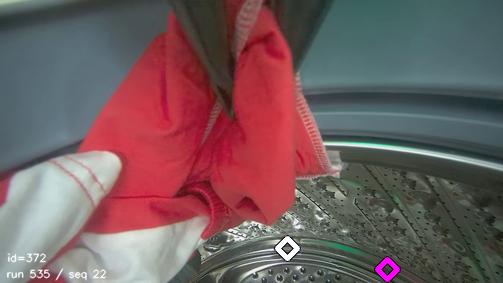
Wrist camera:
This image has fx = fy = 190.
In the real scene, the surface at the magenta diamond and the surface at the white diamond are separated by 15.9 centimeters, point to point.
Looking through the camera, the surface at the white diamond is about 33.3 centimeters away.
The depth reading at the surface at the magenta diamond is 28.4 centimeters.
